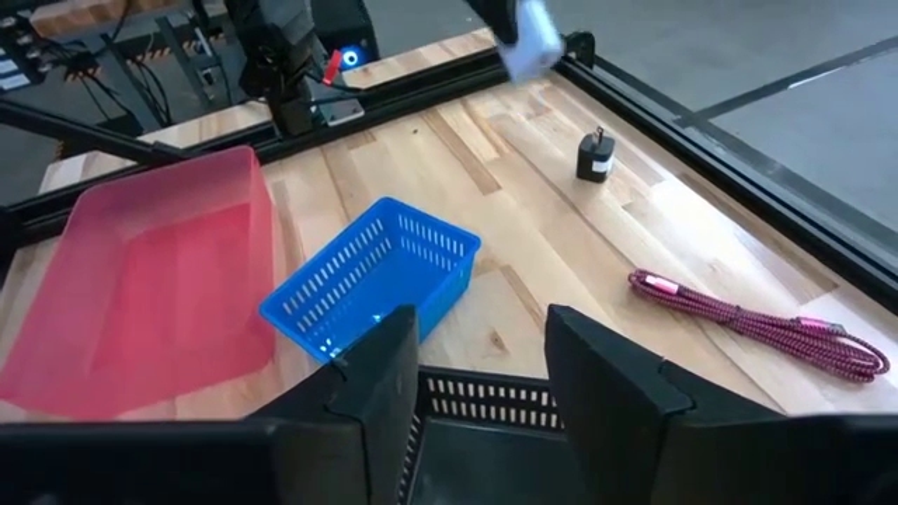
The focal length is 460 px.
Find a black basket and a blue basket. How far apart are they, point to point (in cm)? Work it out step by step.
Black basket: at (491, 456), depth ≈ 30.8 cm
Blue basket: at (397, 261), depth ≈ 44.0 cm
Gap in the image plane ≈ 15.0 cm
Depth gap = 44.0 - 30.8 = 13.2 cm
Total distance = sqrt(gap in the image plane^2 + depth gap^2) = sqrt(15.0^2 + 13.2^2) = 20.0 cm
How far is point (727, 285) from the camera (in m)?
0.379
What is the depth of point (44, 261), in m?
0.513
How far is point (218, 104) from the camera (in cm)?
244.2
